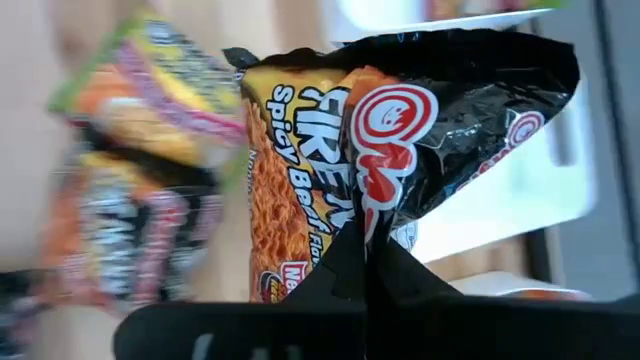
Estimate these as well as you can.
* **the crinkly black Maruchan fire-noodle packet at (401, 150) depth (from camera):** 0.090 m.
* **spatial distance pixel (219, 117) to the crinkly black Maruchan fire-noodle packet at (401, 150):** 0.197 m.
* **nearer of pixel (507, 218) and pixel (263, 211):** Pixel (263, 211).
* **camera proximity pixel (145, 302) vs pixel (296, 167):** Pixel (296, 167).
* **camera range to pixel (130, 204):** 0.226 m.
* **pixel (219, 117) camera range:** 0.253 m.
